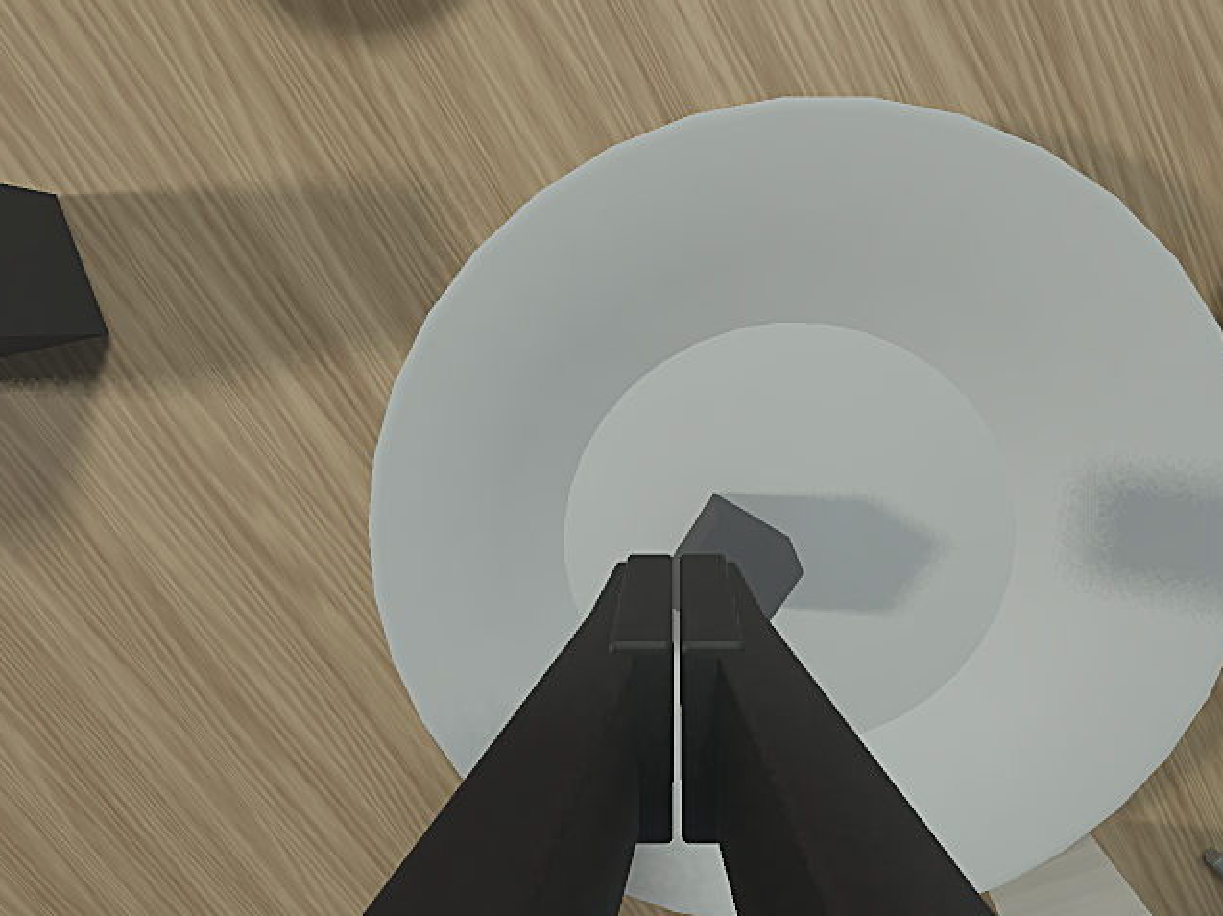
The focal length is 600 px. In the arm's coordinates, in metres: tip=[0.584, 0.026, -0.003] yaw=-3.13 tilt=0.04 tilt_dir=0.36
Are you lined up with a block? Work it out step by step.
Block: at (747, 548)
Spot straight below the gripper: (685, 505)
Gap right in the image ≈ 0.015 m
Gap up in the image ≈ -0.002 m
Image right, in the arm's axes = (cos(yaw), sin(yaw)) = (cos(-3.13), sin(-3.13)) = (-1.000, -0.012)
Image up, in the arm's axes = (-sin(yaw), cos(yaw)) = (0.012, -1.000)
Move = gap right × image right + gap up × image up = 0.015 × (-1.000, -0.012) + (-0.002) × (0.012, -1.000) = (-0.015, 0.002) m
Target = tip + move = (0.584, 0.026) + (-0.015, 0.002) = (0.569, 0.028) m
Length of the move = √((-0.015)² + 0.002²) = 0.015 m
Lined up (within 0.02 m)? 0.015 < 0.02, so yes
